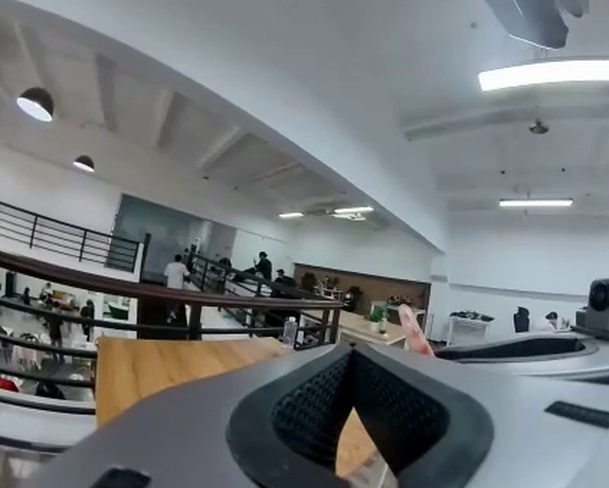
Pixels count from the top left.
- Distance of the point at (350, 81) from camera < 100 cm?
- No
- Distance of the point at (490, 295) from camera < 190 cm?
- No
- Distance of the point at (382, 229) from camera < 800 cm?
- Yes
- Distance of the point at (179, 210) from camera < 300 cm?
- No
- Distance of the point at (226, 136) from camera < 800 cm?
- Yes
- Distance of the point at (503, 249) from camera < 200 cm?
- No
